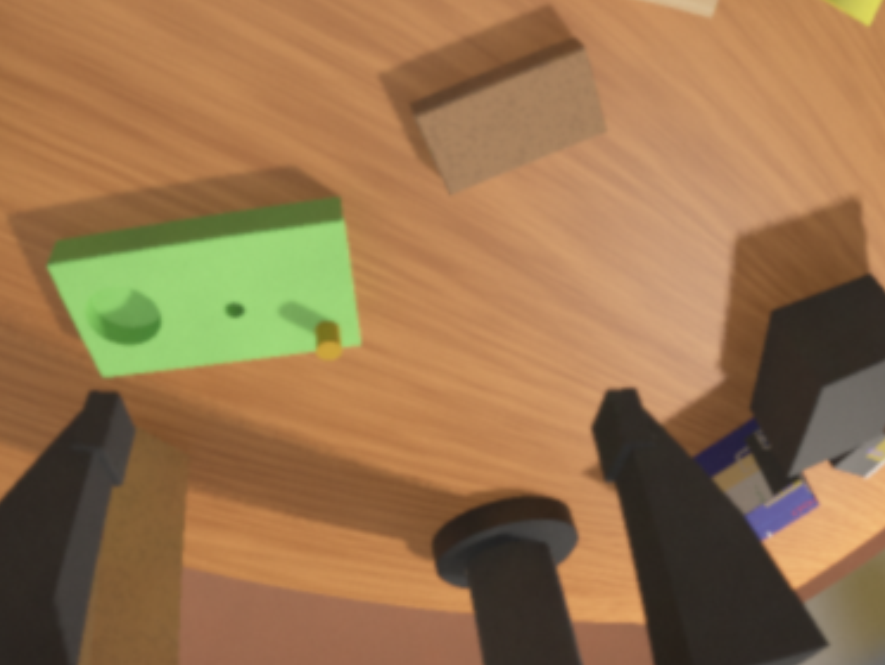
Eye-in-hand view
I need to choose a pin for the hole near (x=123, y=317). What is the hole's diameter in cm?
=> 2.8
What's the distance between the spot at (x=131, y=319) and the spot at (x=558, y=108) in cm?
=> 16.7
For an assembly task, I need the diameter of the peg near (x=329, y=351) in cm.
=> 0.9
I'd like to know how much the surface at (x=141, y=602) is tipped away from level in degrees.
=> 90
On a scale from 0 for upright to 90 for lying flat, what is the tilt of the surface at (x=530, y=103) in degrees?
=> 90
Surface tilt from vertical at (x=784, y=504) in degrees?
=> 88
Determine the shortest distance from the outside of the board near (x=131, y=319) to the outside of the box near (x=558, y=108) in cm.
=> 3.3
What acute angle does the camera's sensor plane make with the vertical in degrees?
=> 44
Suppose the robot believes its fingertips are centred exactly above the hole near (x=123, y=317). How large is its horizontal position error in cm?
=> 8.7
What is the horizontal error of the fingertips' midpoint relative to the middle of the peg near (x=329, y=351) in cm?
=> 5.2
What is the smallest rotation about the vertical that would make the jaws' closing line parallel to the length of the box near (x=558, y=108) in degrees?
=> 24
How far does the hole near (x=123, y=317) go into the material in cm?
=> 1.0
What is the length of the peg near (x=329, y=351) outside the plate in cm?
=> 1.1
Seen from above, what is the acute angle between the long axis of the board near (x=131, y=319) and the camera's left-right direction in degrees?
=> 1
